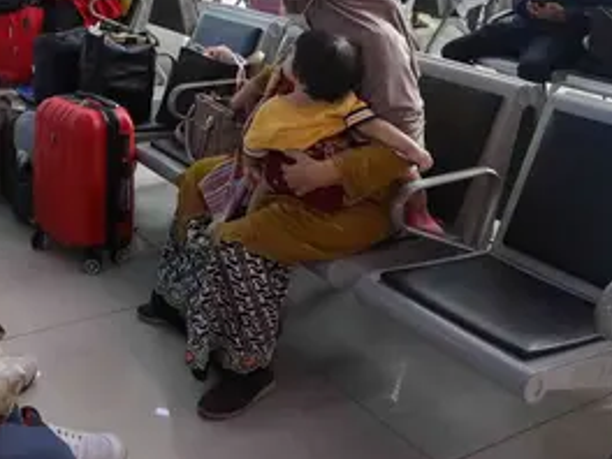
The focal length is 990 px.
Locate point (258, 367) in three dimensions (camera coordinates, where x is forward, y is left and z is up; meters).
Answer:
(2.84, 0.14, -0.39)

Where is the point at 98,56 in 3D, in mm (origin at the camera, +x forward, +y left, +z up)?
(4218, 909, 755)

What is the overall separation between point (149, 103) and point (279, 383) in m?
1.80

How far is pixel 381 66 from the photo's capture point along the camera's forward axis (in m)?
2.88

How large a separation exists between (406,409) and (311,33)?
111 cm

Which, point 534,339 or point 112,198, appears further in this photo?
point 112,198

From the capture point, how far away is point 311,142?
108 inches

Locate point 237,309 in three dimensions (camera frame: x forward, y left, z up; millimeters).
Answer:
(2775, 197, -220)

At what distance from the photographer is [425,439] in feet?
9.24

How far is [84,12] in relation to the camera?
5991 millimetres

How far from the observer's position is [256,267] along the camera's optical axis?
9.10ft

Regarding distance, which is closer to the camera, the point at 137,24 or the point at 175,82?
the point at 175,82

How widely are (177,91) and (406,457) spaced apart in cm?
188

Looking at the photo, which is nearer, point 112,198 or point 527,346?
point 527,346

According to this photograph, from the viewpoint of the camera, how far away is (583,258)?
2656 millimetres

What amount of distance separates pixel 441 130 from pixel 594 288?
0.72m

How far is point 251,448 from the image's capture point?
267 centimetres

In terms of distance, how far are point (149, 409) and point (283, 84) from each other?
1081 mm

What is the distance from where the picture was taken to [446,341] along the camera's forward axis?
2.38m

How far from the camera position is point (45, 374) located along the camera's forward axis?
292 cm

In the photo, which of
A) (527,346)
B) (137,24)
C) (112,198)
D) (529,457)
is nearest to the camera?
(527,346)

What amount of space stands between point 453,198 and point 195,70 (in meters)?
1.47

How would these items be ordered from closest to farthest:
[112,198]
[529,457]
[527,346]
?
[527,346], [529,457], [112,198]
